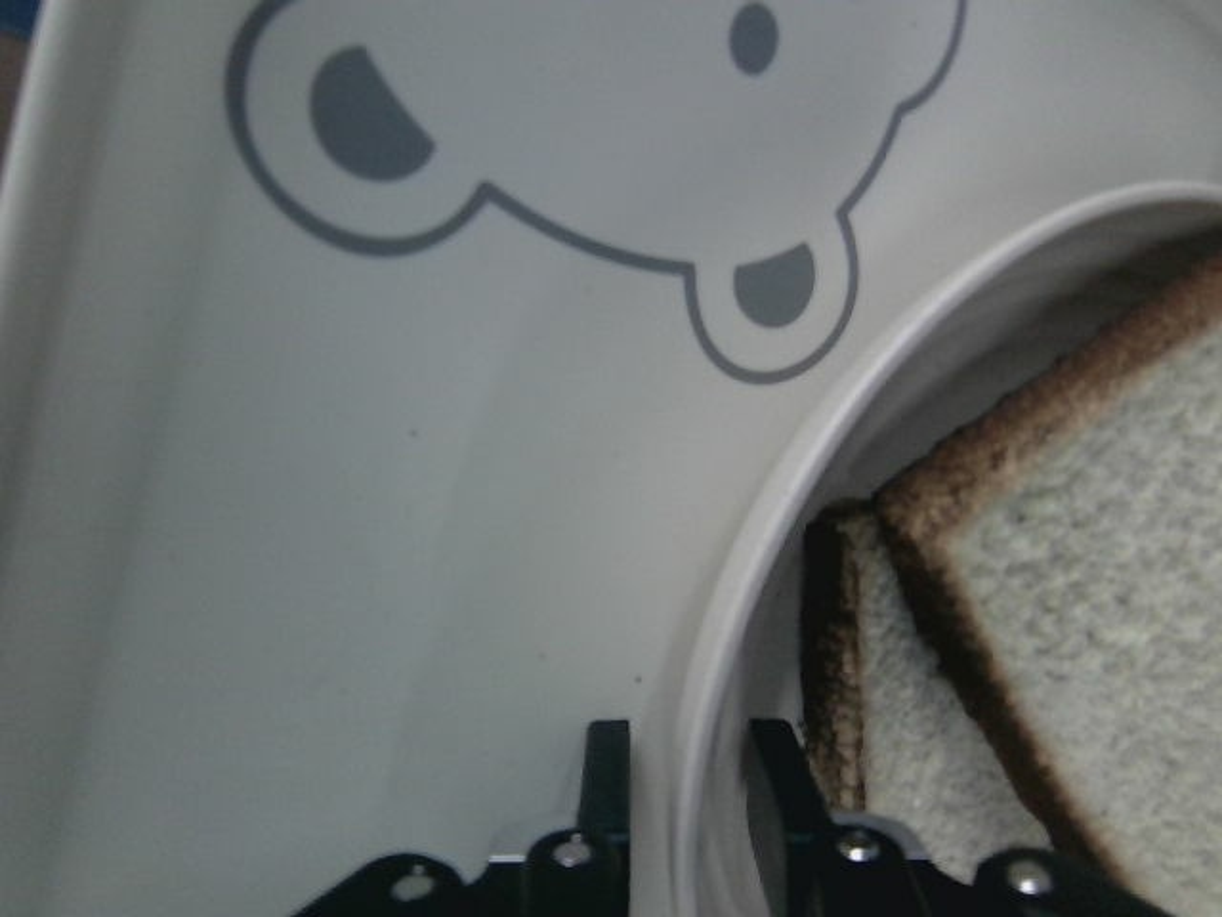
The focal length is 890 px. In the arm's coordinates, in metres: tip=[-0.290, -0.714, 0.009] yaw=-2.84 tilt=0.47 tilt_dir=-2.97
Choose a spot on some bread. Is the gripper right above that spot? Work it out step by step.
Bread: pixel (1054, 535)
Where the gripper would land: (684, 779)
Error right in the picture: about 0.046 m
Error up in the picture: about 0.046 m
Picture right, in the arm's axes = (cos(yaw), sin(yaw)) = (cos(-2.84), sin(-2.84)) = (-0.955, -0.297)
Picture up, in the arm's axes = (-sin(yaw), cos(yaw)) = (0.297, -0.955)
Move = error right * picture right + error up * picture up = 0.046 * (-0.955, -0.297) + 0.046 * (0.297, -0.955) = (-0.030, -0.058) m
Target = tip + move = (-0.290, -0.714) + (-0.030, -0.058) = (-0.320, -0.772) m
Length of the move = sqrt((-0.030)^2 + (-0.058)^2) = 0.065 m
Lined up (within 0.02 m)? 0.065 >= 0.02, so no
